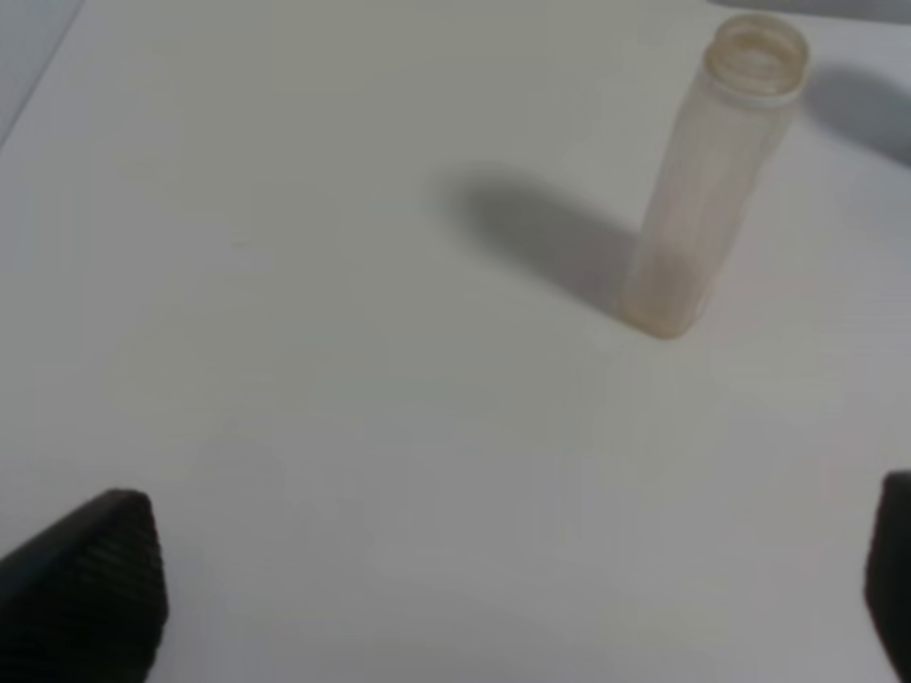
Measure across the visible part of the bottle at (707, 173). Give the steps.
Actual size ≈ 3.8 cm
Edges: (665, 155), (752, 193)
Size in pixels = √((752 - 665)² + (193 - 155)²) = 95 px
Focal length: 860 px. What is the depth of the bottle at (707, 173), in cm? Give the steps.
Depth = focal length · actual size / size in pixels = 860 · 3.8 / 95 = 34.4 cm
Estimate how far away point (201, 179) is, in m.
0.47
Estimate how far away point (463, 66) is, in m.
0.54
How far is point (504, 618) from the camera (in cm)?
33.3
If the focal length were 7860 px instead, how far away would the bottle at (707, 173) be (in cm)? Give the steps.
Depth = focal length · actual size / size in pixels = 7860 · 3.8 / 95 = 314.4 cm
